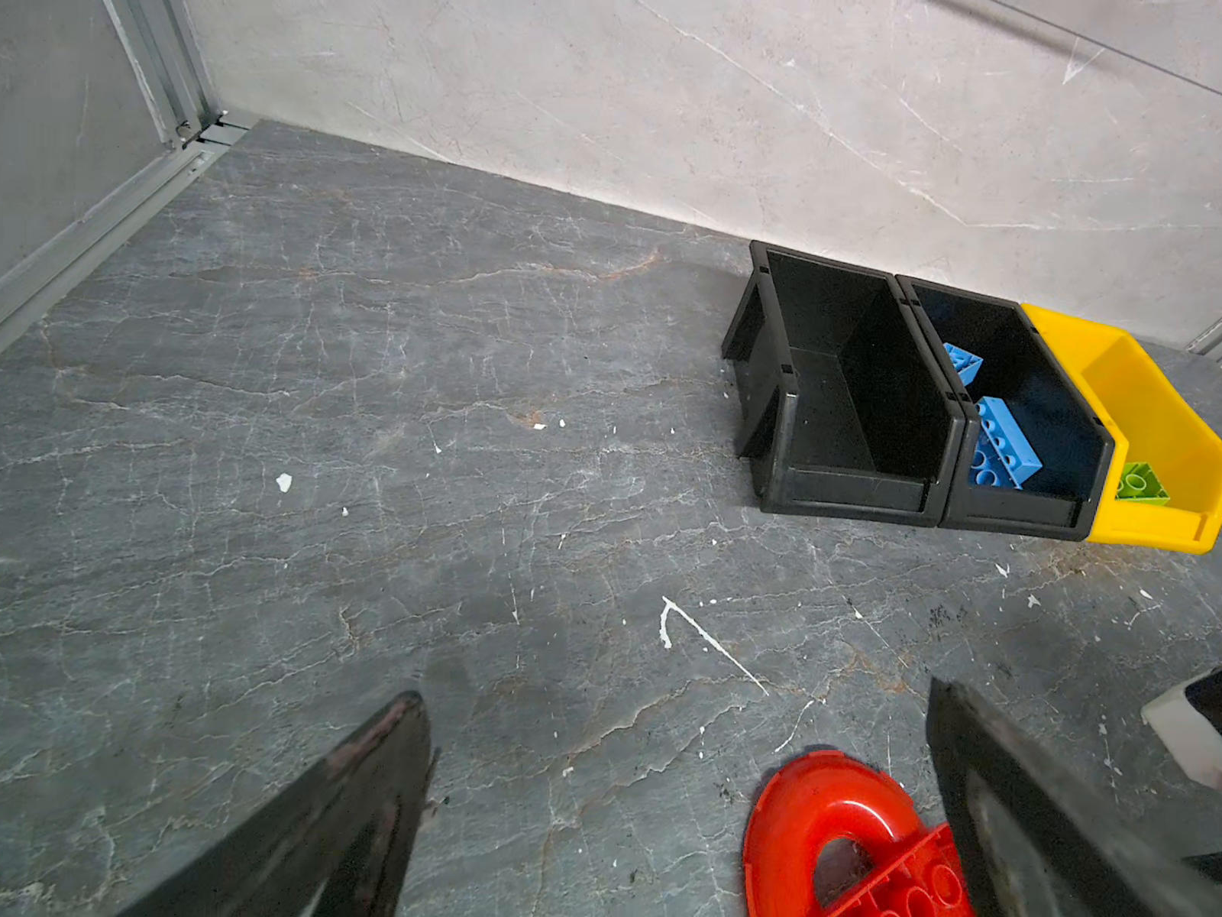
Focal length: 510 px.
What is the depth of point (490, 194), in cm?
45.5
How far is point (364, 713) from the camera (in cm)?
21.3
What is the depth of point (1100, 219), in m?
0.58
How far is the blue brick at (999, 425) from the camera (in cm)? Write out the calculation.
True size ≈ 6.6 cm
Edge pixels: (982, 398), (1030, 475)
Size in pixels = √((1030 - 982)² + (475 - 398)²) = 91 px
Depth = focal length · true size / size in pixels = 510 · 6.6 / 91 = 37.0 cm
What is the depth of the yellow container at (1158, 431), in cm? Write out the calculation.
True size ≈ 18.4 cm
Edge pixels: (1116, 329), (1177, 550)
Size in pixels = √((1177 - 1116)² + (550 - 329)²) = 229 px
Depth = focal length · true size / size in pixels = 510 · 18.4 / 229 = 41.0 cm
